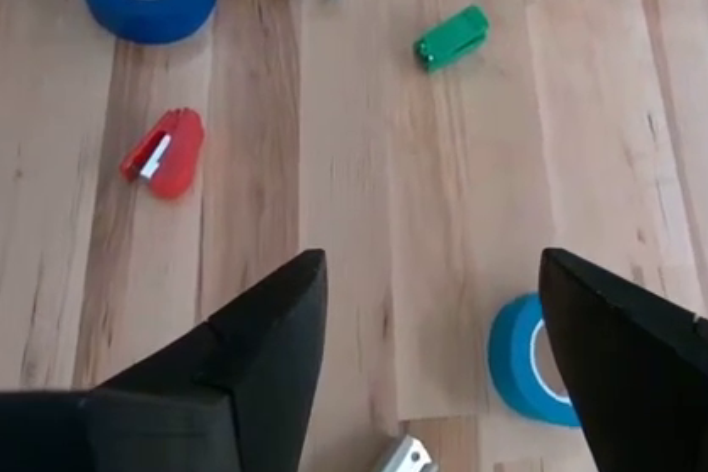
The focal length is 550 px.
Would pushing the red stapler seen at 163,153 to the right, as seen from the camera, move it toward the green stapler seen at 451,36? Answer: yes
Camera's view: is leftward or rightward the way to push the green stapler seen at 451,36 so it ends up touching the red stapler seen at 163,153? Answer: leftward
